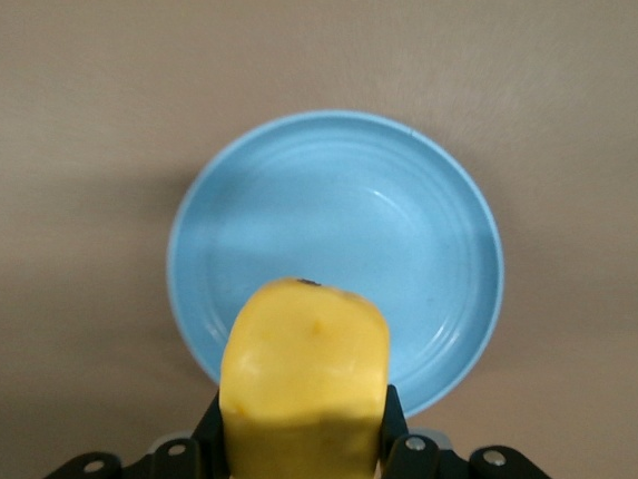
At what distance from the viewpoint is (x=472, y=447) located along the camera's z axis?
0.295 metres

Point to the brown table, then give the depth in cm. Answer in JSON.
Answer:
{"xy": [77, 115], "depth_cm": 27.1}

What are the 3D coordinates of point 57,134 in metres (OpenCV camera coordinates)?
(-0.163, -0.065, 0.274)

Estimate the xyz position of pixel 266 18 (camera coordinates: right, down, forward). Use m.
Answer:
(-0.030, -0.126, 0.249)

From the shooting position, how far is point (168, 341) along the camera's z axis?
0.298m

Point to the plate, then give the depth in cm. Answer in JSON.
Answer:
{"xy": [422, 248], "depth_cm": 26.3}

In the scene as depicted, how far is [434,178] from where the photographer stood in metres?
0.247

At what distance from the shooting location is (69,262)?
29.2 centimetres

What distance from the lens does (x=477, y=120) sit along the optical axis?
9.87 inches

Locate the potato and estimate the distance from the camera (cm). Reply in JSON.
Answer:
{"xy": [304, 394], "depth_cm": 12.3}

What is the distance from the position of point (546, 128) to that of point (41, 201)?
12.49 inches

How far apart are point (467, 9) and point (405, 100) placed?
0.192ft

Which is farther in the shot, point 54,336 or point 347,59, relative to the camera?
point 54,336

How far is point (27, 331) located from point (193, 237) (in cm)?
15.0

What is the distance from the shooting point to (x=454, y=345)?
0.264 meters

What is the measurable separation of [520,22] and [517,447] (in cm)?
27.4

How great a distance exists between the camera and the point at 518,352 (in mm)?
278

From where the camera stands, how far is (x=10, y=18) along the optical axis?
10.31 inches

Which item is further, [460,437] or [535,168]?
[460,437]
